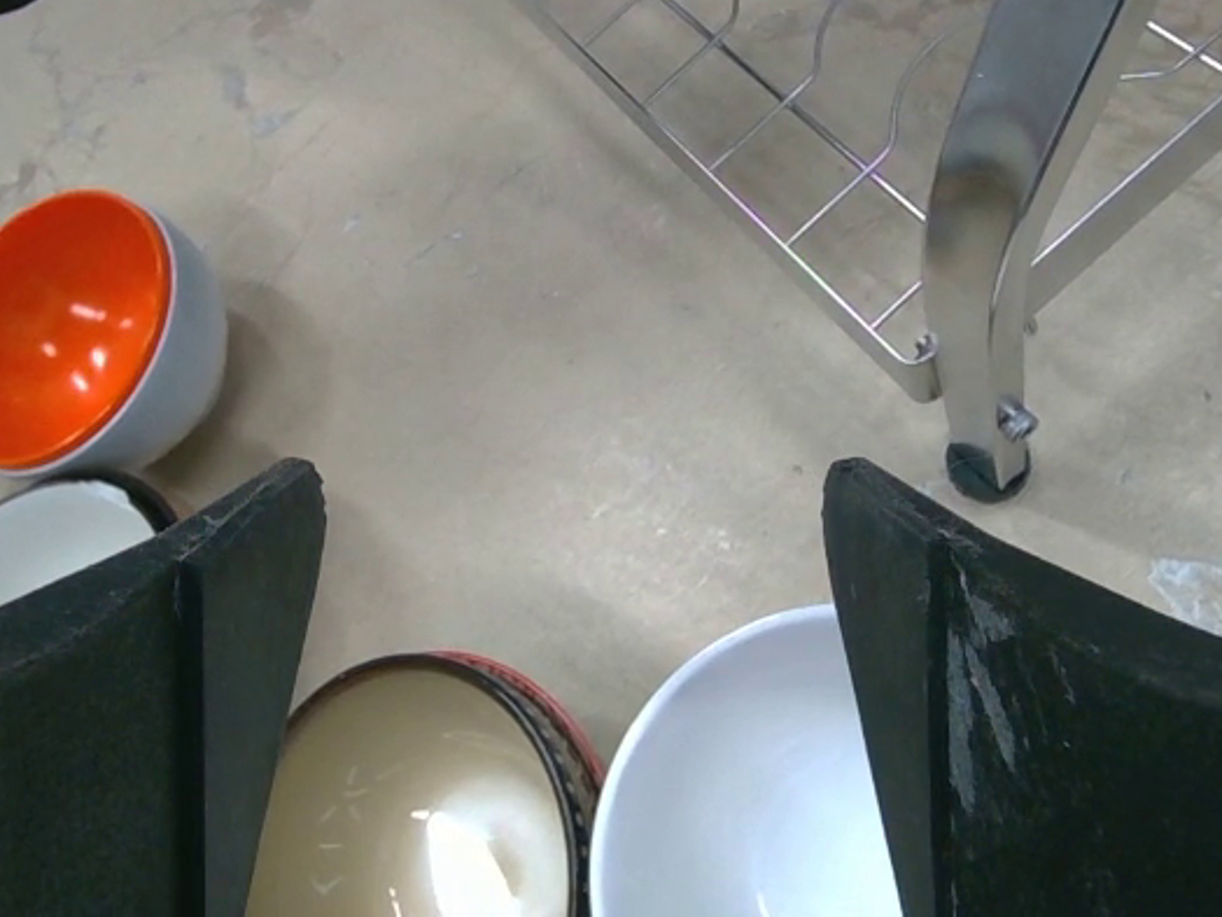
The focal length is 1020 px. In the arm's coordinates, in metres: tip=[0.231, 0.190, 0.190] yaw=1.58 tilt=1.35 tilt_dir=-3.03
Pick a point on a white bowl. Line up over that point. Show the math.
White bowl: at (740, 834)
Going straight down, the gripper lands at: (755, 606)
Offset right in the picture ≈ -0.017 m
Offset up in the picture ≈ -0.048 m
Picture right, in the arm's axes = (cos(yaw), sin(yaw)) = (cos(1.58), sin(1.58)) = (-0.009, 1.000)
Picture up, in the arm's axes = (-sin(yaw), cos(yaw)) = (-1.000, -0.009)
Move = offset right × picture right + offset up × picture up = -0.017 × (-0.009, 1.000) + (-0.048) × (-1.000, -0.009) = (0.048, -0.017) m
Goal = tip + move = (0.231, 0.190) + (0.048, -0.017) = (0.279, 0.173) m
Length of the move = √(0.048² + (-0.017)²) = 0.051 m
Already lined up (within 0.02 m)? 0.051 ≥ 0.02, so no
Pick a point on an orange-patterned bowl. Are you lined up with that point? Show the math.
Orange-patterned bowl: at (80, 332)
Going straight down, the gripper lands at: (755, 606)
Offset right in the picture ≈ -0.283 m
Offset up in the picture ≈ 0.142 m
Picture right, in the arm's axes = (cos(yaw), sin(yaw)) = (cos(1.58), sin(1.58)) = (-0.009, 1.000)
Picture up, in the arm's axes = (-sin(yaw), cos(yaw)) = (-1.000, -0.009)
Move = offset right × picture right + offset up × picture up = -0.283 × (-0.009, 1.000) + 0.142 × (-1.000, -0.009) = (-0.139, -0.284) m
Goal = tip + move = (0.231, 0.190) + (-0.139, -0.284) = (0.092, -0.094) m
Length of the move = √((-0.139)² + (-0.284)²) = 0.316 m
Lined up (within 0.02 m)? 0.316 ≥ 0.02, so no
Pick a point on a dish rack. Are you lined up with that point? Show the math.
Dish rack: at (924, 5)
Going straight down, the gripper lands at: (755, 606)
Offset right in the picture ≈ 0.060 m
Offset up in the picture ≈ 0.222 m
Picture right, in the arm's axes = (cos(yaw), sin(yaw)) = (cos(1.58), sin(1.58)) = (-0.009, 1.000)
Picture up, in the arm's axes = (-sin(yaw), cos(yaw)) = (-1.000, -0.009)
Move = offset right × picture right + offset up × picture up = 0.060 × (-0.009, 1.000) + 0.222 × (-1.000, -0.009) = (-0.223, 0.058) m
Goal = tip + move = (0.231, 0.190) + (-0.223, 0.058) = (0.008, 0.248) m
Length of the move = √((-0.223)² + 0.058²) = 0.230 m
Lined up (within 0.02 m)? 0.230 ≥ 0.02, so no
